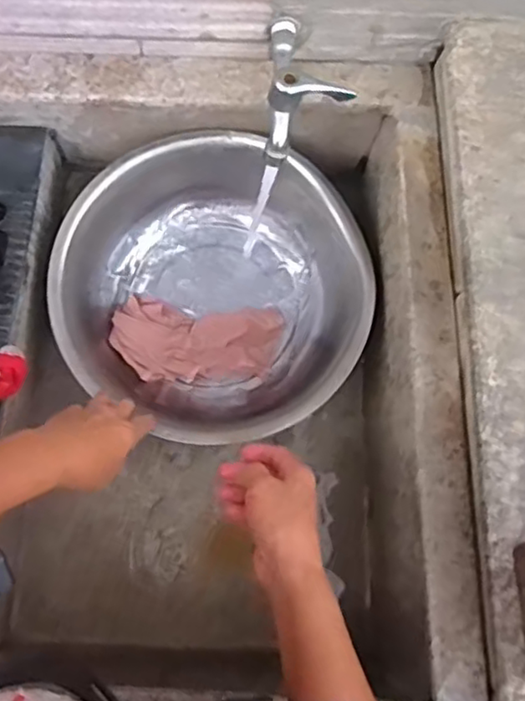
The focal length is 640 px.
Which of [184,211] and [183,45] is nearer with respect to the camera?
[183,45]

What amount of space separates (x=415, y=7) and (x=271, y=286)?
1.111ft

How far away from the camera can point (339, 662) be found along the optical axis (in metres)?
0.410

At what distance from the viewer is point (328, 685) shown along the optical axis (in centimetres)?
40.8

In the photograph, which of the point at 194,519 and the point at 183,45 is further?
the point at 194,519

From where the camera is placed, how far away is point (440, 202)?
58.8 centimetres

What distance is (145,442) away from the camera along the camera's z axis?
2.359ft

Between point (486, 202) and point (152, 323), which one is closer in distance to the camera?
point (486, 202)

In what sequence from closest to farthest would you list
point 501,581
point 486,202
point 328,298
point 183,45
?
point 501,581 < point 486,202 < point 183,45 < point 328,298

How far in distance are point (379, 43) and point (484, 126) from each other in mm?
136

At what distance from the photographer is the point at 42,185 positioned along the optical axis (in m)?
0.687

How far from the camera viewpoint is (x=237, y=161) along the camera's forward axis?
0.723 metres

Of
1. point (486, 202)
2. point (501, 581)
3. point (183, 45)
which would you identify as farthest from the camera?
point (183, 45)

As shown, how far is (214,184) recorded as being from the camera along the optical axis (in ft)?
2.441

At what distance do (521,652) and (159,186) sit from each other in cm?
53.9

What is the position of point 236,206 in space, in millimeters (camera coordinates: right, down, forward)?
(-34, -179, 771)

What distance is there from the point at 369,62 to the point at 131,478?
50.1 cm

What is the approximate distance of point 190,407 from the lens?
736 millimetres

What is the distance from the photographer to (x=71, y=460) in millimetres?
485

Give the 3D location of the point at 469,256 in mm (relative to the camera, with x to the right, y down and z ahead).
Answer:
(163, -77, 520)

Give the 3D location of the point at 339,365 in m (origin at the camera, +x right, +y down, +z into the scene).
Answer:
(0.076, 0.013, 0.659)

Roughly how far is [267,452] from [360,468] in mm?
227

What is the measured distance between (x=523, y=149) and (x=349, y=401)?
33.2 cm
